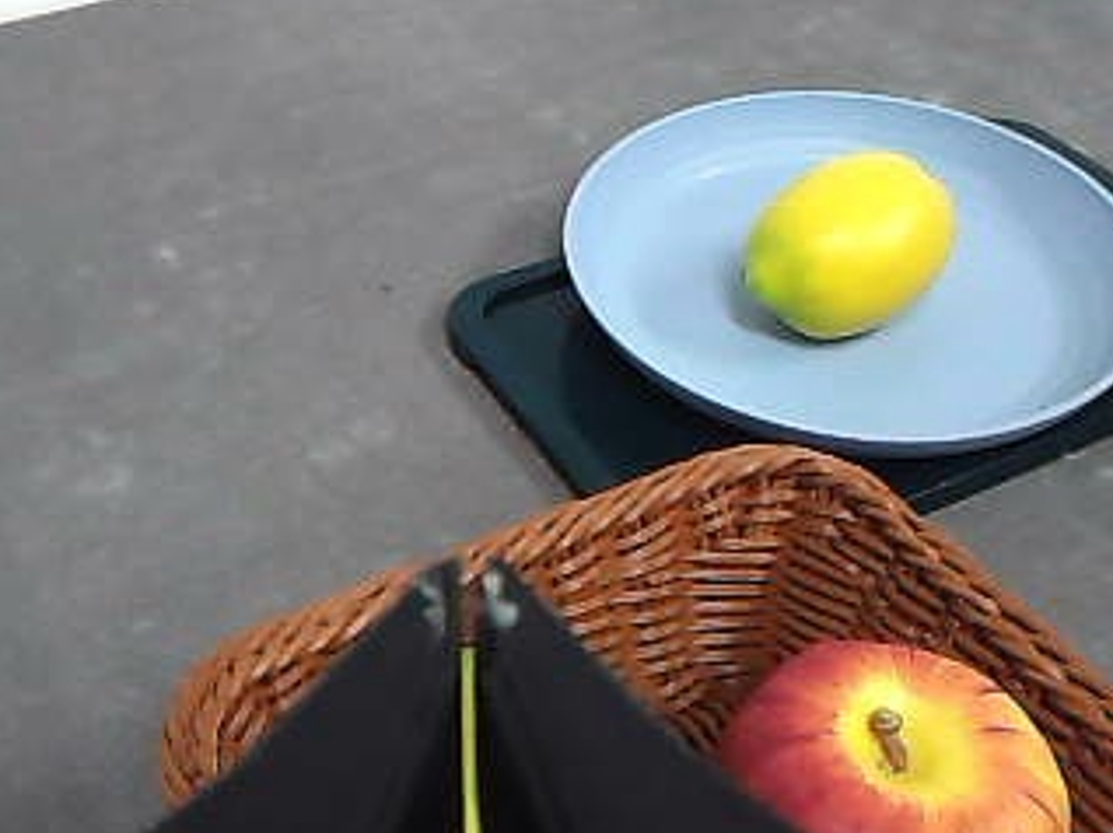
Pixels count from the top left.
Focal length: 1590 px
Q: Suppose the robot wants the lemon seen at (855,236) dead centre in its view. Should it rotate the camera left or right?
A: right
Q: Relative to the lemon seen at (855,236), is steering to the right a move away from or toward it?
A: toward
